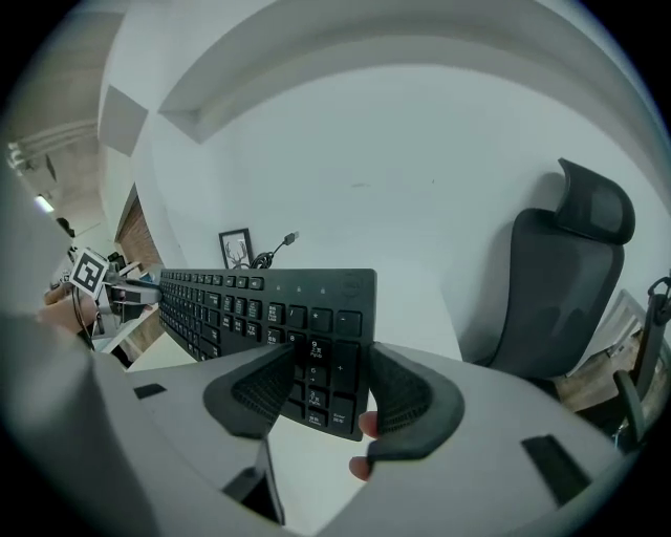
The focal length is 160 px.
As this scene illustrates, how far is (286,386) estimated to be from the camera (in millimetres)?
94

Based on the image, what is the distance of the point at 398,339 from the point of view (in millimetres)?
297

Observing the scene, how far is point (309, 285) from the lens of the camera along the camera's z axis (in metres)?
0.11

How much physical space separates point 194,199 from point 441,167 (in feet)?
2.55

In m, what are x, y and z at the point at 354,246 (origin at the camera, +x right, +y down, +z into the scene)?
(0.055, -0.049, 0.449)

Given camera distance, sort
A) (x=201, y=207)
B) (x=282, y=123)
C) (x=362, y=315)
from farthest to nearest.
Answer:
(x=201, y=207) > (x=282, y=123) > (x=362, y=315)

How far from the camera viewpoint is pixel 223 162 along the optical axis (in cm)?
42.1

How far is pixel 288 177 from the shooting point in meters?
0.40

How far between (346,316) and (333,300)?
0.044 ft

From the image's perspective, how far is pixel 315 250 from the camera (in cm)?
49.1

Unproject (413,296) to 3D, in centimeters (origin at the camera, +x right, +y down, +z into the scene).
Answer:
(21.3, 8.8, 40.2)

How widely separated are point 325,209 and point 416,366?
16.22 inches

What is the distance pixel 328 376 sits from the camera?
0.10 metres

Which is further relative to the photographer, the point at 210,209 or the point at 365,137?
the point at 210,209

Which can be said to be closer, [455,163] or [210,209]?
[455,163]

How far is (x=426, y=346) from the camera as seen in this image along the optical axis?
0.884 ft

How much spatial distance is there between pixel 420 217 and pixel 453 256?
147 millimetres

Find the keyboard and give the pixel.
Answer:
(242, 299)
